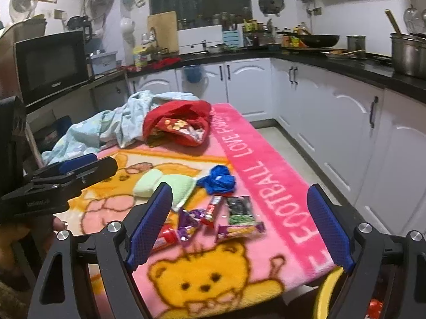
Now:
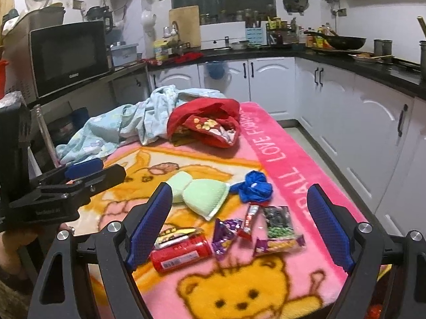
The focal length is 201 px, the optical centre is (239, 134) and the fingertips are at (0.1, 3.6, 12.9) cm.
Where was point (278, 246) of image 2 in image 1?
[237, 231]
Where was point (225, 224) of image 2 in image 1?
[190, 213]
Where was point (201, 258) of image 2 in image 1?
[168, 244]
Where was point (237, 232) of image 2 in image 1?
[200, 220]
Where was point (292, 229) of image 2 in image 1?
[253, 216]
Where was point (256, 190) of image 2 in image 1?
[220, 182]
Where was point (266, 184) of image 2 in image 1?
[229, 177]
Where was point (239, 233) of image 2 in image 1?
[202, 221]
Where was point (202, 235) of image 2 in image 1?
[170, 224]
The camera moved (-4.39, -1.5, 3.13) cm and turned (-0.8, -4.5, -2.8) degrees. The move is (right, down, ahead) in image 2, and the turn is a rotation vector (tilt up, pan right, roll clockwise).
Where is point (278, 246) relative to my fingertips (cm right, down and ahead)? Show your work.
In image 1: (237, 231)
Lens distortion: too large to triangulate
Estimated depth ≈ 25.1 cm
Right of the camera ≈ 5.5 cm
Down from the camera ≈ 16.1 cm
From the fingertips = (right, down, depth) − fingertips = (5.5, 16.1, 25.1) − (0.1, 3.6, 12.9) = (5.4, 12.5, 12.2) cm
Between the fingers? no
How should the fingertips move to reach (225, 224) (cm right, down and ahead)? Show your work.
In image 1: (190, 213)
Lens distortion: too large to triangulate
Estimated depth ≈ 30.8 cm
Right of the camera ≈ -2.4 cm
Down from the camera ≈ 14.9 cm
From the fingertips = (right, down, depth) − fingertips = (-2.4, 14.9, 30.8) − (0.1, 3.6, 12.9) = (-2.5, 11.3, 17.9) cm
Between the fingers? no
